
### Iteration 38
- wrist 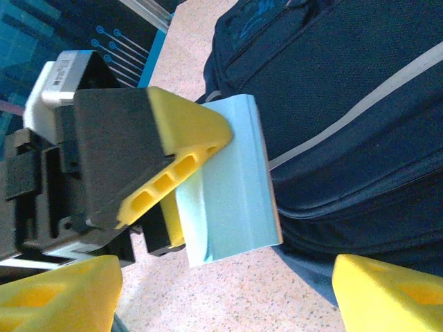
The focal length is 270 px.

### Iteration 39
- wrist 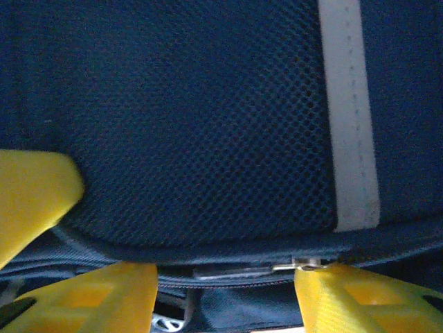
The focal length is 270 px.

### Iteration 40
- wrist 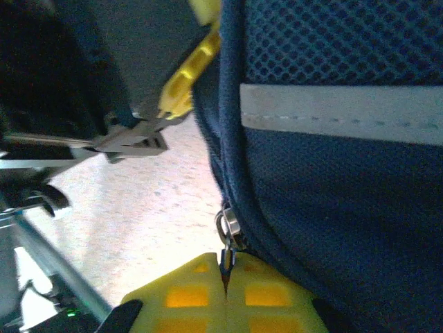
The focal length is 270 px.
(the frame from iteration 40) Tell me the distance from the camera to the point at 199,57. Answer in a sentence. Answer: By my estimate, the point at 199,57 is 9.1 cm from the camera.
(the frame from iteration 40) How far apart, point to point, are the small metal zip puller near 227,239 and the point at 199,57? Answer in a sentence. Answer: The small metal zip puller near 227,239 and the point at 199,57 are 6.2 cm apart.
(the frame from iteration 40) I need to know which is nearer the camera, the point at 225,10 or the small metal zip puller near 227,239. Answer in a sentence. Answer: Comparing the point at 225,10 with the small metal zip puller near 227,239, the nearer to the camera is the point at 225,10.
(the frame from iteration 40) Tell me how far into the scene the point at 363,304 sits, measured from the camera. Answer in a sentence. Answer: The camera sees the point at 363,304 at a depth of 6.3 cm.
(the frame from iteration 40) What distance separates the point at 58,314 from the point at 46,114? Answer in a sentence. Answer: The point at 58,314 and the point at 46,114 sit about 45.2 cm from each other.
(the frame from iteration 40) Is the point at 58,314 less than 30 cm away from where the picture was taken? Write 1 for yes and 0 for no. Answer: 0
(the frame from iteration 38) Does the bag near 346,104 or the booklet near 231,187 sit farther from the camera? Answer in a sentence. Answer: Of the bag near 346,104 and the booklet near 231,187, the camera is farther from the bag.
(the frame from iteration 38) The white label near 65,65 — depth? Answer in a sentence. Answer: The white label near 65,65 appears at a camera distance of 16.5 cm.
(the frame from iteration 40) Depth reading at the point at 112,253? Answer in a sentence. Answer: The distance between the camera and the point at 112,253 comes out to 32.9 cm.
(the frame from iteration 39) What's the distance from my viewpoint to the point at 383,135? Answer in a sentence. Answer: By my estimate, the point at 383,135 is 7.2 cm from the camera.
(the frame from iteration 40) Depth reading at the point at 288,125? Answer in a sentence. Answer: The point at 288,125 appears at a camera distance of 6.1 cm.
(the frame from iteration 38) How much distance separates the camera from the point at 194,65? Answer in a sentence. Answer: From the lens, the point at 194,65 is about 55.0 cm away.
